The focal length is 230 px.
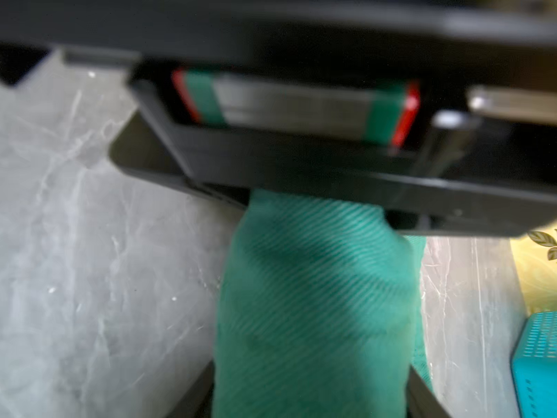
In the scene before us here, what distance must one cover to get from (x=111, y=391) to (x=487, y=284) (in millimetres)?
413

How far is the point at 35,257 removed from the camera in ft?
0.27

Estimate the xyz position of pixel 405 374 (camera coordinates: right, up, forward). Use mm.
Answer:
(33, -40, 57)

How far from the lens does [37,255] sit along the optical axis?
0.268 feet

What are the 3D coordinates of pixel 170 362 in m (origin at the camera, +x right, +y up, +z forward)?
(-0.042, -0.056, 0.096)

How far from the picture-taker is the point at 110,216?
0.09 meters

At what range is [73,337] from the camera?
0.08 metres

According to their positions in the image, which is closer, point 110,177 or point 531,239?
point 110,177

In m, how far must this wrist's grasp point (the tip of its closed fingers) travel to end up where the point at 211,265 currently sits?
0.05

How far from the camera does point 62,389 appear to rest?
80 mm

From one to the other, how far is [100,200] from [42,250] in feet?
0.07

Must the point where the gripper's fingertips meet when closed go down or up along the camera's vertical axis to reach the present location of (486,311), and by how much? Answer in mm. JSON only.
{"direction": "down", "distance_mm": 76}

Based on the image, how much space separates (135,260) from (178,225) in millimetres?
19

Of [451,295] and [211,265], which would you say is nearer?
[211,265]

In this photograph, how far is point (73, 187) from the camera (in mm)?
88

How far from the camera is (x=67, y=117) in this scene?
90 millimetres

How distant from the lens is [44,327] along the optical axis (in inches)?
3.16

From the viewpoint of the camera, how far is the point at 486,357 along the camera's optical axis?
0.872 ft

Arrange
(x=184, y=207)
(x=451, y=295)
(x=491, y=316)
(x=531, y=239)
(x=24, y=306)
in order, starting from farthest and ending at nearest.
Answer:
(x=531, y=239) → (x=491, y=316) → (x=451, y=295) → (x=184, y=207) → (x=24, y=306)

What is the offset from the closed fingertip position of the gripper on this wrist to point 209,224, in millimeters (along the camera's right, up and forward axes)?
(-41, 44, 16)

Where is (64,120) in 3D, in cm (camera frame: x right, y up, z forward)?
(-7.4, 2.9, 8.9)

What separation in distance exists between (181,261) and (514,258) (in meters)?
0.59

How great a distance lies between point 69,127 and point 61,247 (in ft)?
0.13

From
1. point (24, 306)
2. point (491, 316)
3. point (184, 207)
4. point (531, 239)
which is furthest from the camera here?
point (531, 239)

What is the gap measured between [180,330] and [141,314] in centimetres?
1.6

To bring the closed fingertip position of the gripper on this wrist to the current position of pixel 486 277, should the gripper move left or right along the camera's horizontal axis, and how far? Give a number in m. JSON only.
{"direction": "right", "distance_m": 0.283}

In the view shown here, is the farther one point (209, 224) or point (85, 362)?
point (209, 224)
